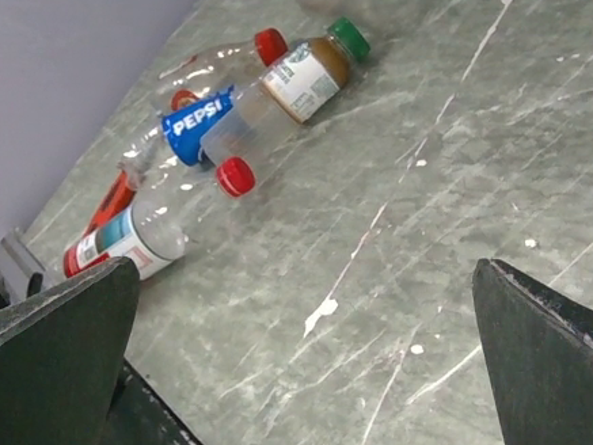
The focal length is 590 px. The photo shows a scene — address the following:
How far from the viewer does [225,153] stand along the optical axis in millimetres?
526

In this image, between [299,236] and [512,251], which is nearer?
[512,251]

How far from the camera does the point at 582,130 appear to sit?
0.365 m

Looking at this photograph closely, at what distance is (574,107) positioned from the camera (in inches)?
14.80

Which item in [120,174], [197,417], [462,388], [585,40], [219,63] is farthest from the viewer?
[120,174]

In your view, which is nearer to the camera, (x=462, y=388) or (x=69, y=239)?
(x=462, y=388)

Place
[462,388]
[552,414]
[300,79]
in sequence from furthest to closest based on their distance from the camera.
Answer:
[300,79]
[462,388]
[552,414]

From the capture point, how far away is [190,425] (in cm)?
44.5

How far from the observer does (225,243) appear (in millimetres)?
523

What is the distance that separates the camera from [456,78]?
45.4 centimetres

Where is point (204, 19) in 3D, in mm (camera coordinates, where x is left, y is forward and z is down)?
(123, 782, -271)

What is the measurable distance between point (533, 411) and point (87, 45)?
78.8cm

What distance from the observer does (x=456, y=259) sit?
1.233 ft

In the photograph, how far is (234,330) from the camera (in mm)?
465

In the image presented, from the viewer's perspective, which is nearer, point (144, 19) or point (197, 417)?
point (197, 417)

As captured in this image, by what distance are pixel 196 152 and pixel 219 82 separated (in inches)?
3.48

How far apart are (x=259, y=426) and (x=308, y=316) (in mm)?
81

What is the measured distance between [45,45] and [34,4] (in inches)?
1.94

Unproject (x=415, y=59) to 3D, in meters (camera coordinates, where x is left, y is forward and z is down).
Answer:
(-0.102, 0.493, -0.140)

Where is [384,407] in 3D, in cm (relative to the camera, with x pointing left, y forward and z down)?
(-5.3, 35.7, 11.1)

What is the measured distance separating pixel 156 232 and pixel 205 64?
20.0 centimetres

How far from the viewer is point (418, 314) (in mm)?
373

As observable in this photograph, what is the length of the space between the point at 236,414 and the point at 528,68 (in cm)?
32.4
